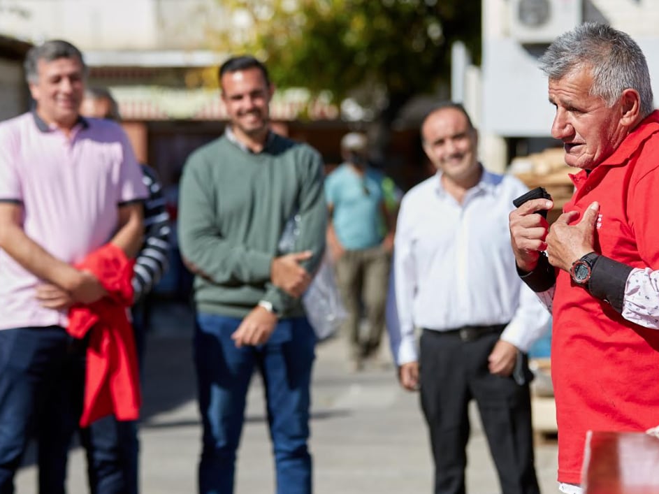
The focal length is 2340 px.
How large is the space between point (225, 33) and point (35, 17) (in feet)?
64.3

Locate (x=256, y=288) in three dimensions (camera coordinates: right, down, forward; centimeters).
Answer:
(-30, 17, 979)

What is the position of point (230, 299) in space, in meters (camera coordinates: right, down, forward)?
(-0.41, 0.22, 9.78)

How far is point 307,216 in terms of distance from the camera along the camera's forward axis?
9939 mm

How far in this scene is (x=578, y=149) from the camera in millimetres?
5988

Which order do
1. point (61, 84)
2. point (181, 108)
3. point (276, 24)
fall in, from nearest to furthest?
point (61, 84) → point (276, 24) → point (181, 108)

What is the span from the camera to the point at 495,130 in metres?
16.9

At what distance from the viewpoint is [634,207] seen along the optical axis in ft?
18.8

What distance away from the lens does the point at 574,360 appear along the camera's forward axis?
19.9ft

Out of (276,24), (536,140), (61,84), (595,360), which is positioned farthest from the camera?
(276,24)

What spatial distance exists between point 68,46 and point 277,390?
1675mm

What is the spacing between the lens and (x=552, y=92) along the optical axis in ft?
19.8

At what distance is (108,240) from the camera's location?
31.6 ft

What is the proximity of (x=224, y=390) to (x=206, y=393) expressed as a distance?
108 millimetres

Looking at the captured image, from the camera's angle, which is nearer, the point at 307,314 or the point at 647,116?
the point at 647,116

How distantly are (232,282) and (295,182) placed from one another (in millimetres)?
519

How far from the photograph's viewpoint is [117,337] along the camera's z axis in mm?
9477

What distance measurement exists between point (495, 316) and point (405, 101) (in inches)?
1201

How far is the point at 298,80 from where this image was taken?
39.7m

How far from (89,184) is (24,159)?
286 millimetres

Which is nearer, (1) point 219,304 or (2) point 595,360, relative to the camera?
(2) point 595,360

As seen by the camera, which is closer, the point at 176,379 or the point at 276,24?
the point at 176,379

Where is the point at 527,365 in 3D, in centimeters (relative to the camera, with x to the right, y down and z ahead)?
(83, 50, 980)
